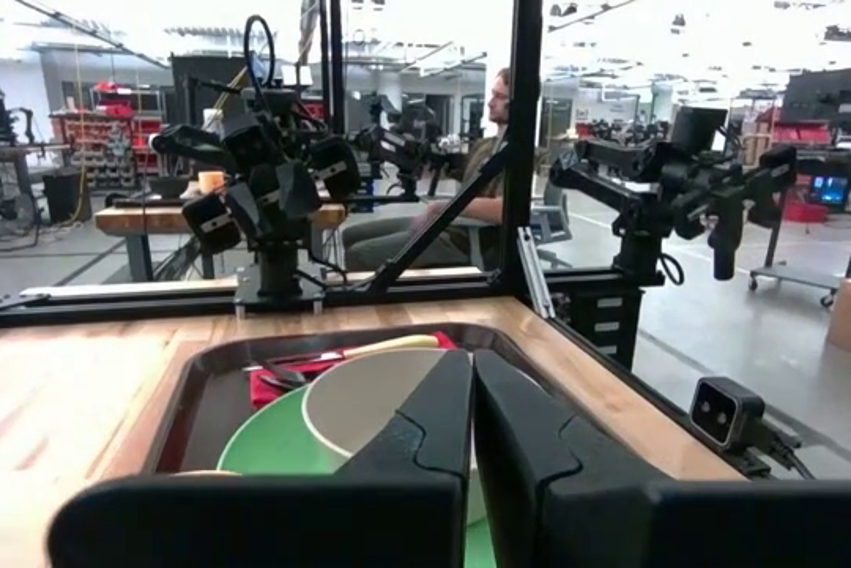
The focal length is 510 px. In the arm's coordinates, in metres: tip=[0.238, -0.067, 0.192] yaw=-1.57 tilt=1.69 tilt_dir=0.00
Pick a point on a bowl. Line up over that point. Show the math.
Bowl: pixel (355, 396)
Spot straight below the gripper: below the picture
Offset right in the picture ≈ -0.072 m
Offset up in the picture ≈ 0.281 m
Picture right, in the arm's axes = (cos(yaw), sin(yaw)) = (cos(-1.57), sin(-1.57)) = (0.001, -1.000)
Picture up, in the arm's axes = (-sin(yaw), cos(yaw)) = (1.000, 0.001)
Move = offset right * picture right + offset up * picture up = -0.072 * (0.001, -1.000) + 0.281 * (1.000, 0.001) = (0.281, 0.072) m
Target = tip + move = (0.238, -0.067) + (0.281, 0.072) = (0.519, 0.005) m
Distance to move = sqrt(0.281^2 + 0.072^2) = 0.290 m
Lined up before the move (within 0.02 m)? 0.290 >= 0.02, so no
